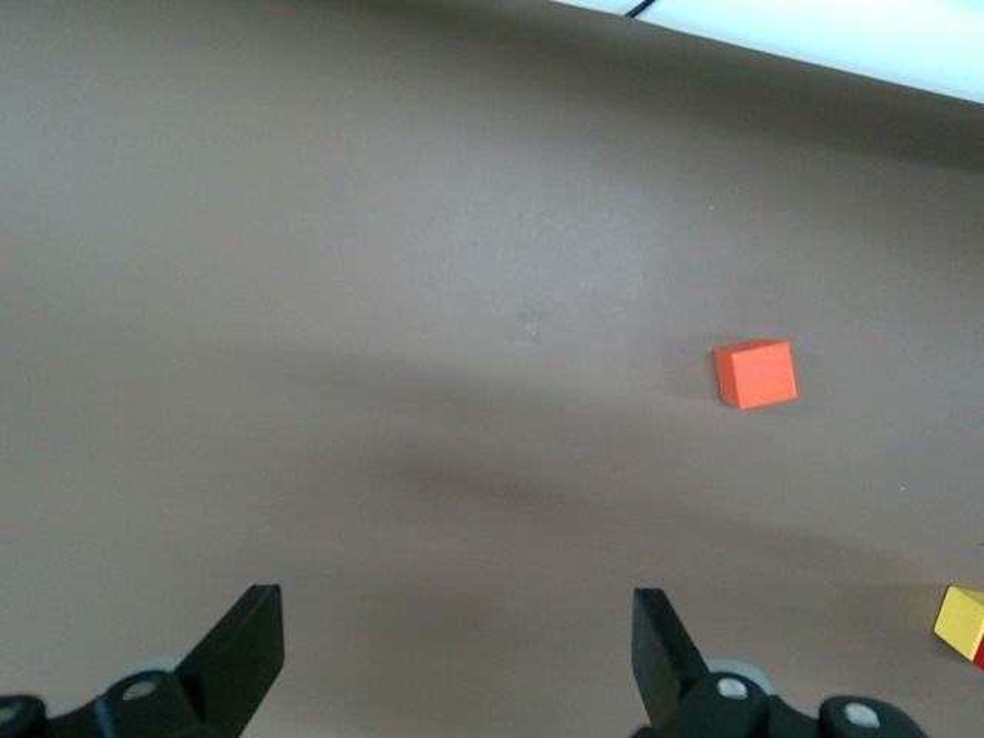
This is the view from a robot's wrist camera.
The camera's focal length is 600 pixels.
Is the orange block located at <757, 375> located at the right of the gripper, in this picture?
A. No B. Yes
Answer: B. Yes
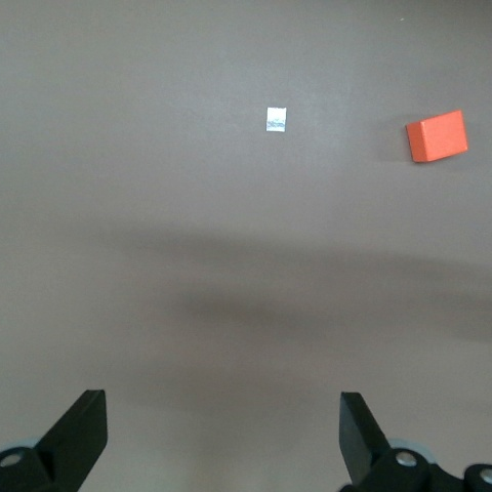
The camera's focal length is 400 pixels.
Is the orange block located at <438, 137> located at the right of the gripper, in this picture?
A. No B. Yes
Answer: B. Yes
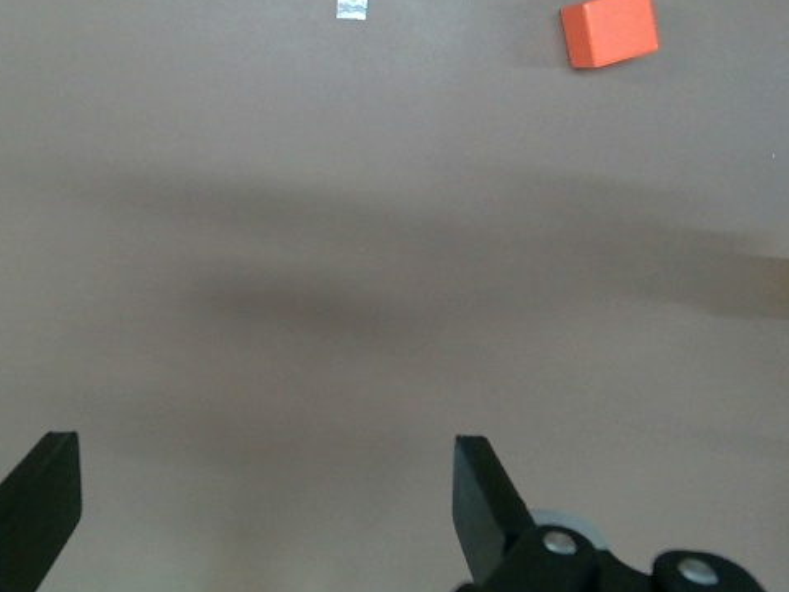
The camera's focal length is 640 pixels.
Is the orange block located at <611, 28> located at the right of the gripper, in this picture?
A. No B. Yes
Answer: B. Yes
